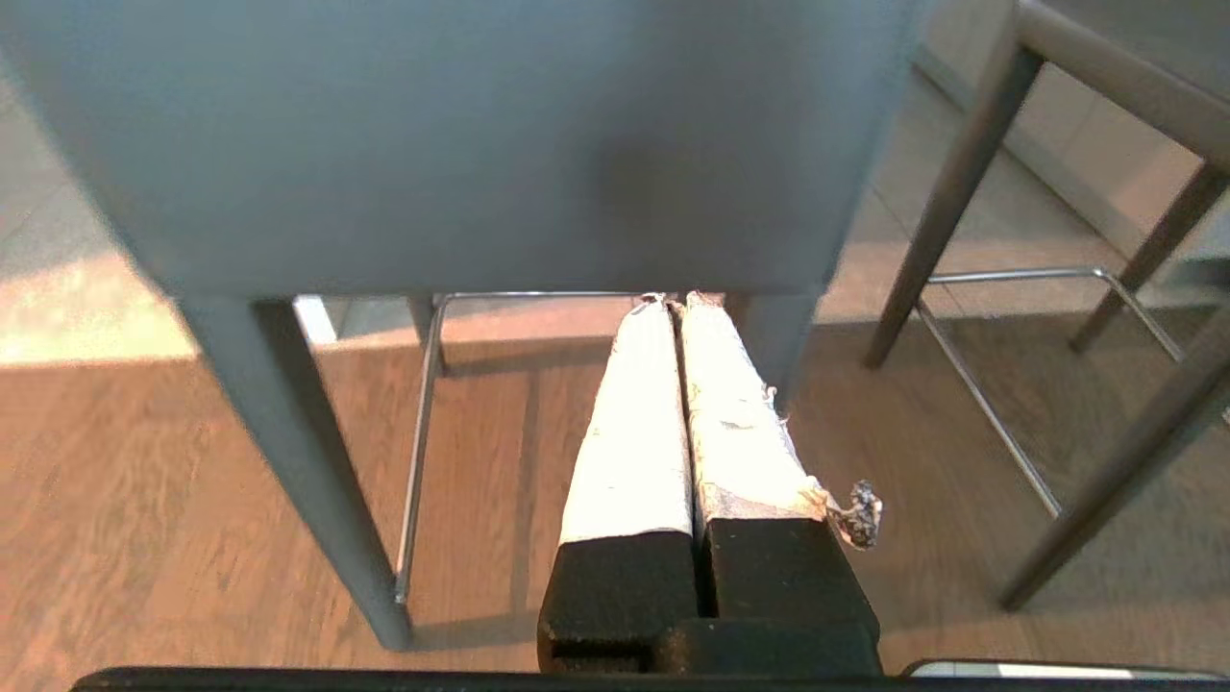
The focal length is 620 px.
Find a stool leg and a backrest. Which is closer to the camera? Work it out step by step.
Stool leg: pixel (1014, 65), depth ≈ 67.3 cm
Backrest: pixel (437, 145), depth ≈ 27.0 cm
Depths: 27.0 < 67.3
Closer to the camera: backrest
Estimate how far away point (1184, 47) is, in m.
0.53
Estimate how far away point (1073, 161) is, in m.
1.30
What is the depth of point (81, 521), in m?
0.81
